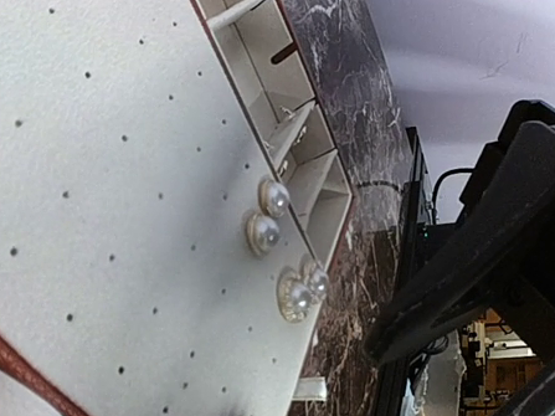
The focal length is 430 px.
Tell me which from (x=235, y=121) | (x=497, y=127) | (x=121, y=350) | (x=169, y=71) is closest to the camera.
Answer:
(x=121, y=350)

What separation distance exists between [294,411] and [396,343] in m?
0.10

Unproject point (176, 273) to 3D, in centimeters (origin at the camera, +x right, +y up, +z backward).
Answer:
(-2.1, -1.4, -8.7)

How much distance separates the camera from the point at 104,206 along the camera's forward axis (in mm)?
73

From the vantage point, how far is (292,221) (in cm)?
13.7

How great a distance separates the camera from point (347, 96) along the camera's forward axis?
0.959 feet

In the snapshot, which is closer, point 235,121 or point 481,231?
point 481,231

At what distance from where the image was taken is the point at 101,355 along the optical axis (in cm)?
6.6

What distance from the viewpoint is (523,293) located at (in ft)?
0.41

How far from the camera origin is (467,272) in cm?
8.5

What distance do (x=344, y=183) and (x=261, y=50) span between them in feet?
0.23

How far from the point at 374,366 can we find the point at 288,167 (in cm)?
16.4

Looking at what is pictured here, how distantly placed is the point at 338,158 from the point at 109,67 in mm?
126

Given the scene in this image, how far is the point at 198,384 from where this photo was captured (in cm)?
8.6

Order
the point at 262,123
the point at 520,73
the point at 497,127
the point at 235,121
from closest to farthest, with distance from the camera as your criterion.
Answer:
the point at 235,121 < the point at 262,123 < the point at 520,73 < the point at 497,127

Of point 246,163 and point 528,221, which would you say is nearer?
point 528,221

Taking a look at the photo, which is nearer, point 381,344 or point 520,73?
point 381,344

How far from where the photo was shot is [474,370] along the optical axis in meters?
3.40

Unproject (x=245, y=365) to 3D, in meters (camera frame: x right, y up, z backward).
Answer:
(-0.008, -0.040, -0.103)

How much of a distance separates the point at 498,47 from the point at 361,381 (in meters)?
0.43

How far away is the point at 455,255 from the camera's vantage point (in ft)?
0.28

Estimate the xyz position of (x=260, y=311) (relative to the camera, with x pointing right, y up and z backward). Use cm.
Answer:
(-0.5, -2.8, -11.3)

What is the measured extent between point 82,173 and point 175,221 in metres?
0.03
